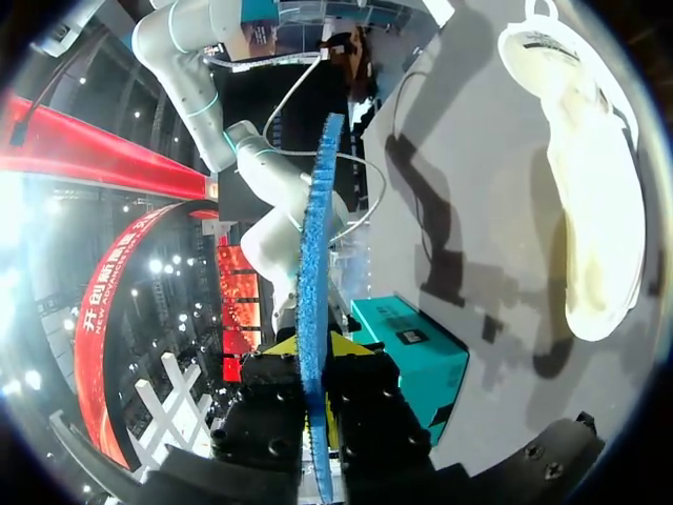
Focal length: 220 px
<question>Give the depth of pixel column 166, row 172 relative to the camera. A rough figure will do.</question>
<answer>379 centimetres</answer>
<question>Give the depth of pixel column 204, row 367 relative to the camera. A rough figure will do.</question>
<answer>540 centimetres</answer>
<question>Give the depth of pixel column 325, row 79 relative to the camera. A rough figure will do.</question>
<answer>212 centimetres</answer>
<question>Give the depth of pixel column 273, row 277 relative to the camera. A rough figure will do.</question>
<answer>33 centimetres</answer>
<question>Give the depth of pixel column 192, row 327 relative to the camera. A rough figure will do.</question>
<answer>537 centimetres</answer>
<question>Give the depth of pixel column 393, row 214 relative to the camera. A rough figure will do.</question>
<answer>64 centimetres</answer>
